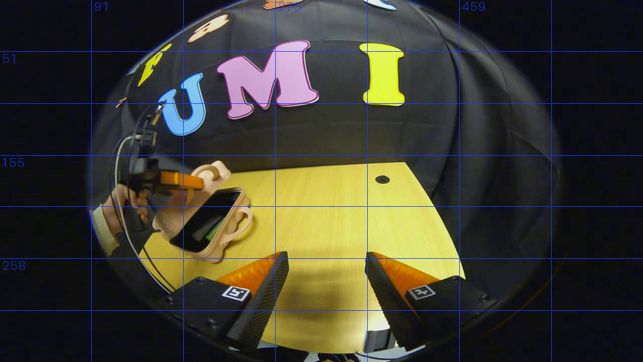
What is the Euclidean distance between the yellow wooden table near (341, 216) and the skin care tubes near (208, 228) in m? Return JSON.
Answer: {"answer_m": 0.463}
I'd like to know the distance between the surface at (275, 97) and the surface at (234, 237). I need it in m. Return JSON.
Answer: {"answer_m": 0.532}
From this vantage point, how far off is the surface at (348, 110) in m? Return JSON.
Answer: {"answer_m": 0.522}
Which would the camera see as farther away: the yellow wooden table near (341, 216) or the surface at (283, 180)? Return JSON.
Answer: {"answer": "surface at (283, 180)"}
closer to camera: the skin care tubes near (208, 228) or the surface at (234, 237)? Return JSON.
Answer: {"answer": "surface at (234, 237)"}
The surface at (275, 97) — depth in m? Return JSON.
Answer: {"answer_m": 0.480}
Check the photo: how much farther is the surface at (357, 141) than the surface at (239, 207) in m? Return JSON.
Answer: {"answer_m": 0.146}
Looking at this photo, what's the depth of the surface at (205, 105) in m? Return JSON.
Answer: {"answer_m": 0.459}
